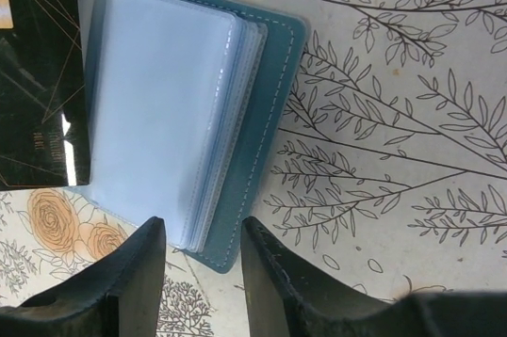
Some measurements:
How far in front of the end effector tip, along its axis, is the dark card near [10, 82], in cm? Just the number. 4.2
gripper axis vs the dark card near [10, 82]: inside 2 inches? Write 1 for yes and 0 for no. 0
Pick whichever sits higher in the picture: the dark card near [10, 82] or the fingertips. the dark card near [10, 82]
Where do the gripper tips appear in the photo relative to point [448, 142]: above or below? below
